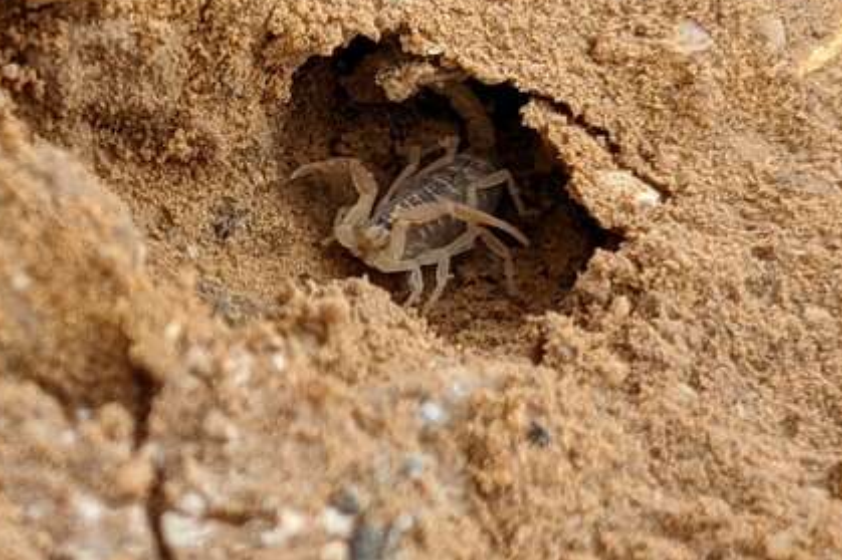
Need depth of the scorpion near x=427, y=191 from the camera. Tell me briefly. The scorpion near x=427, y=191 is at a depth of 0.252 m.
